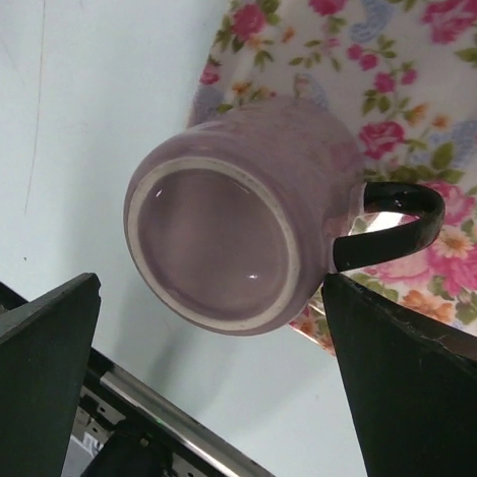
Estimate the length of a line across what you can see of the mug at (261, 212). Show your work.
Physical size ≈ 11.8 cm
Endpoints: (143, 277), (362, 157)
Size in pixels = √((362 - 143)² + (277 - 157)²) = 250 px
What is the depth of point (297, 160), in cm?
14.1
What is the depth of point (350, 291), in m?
0.121
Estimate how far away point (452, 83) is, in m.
0.168
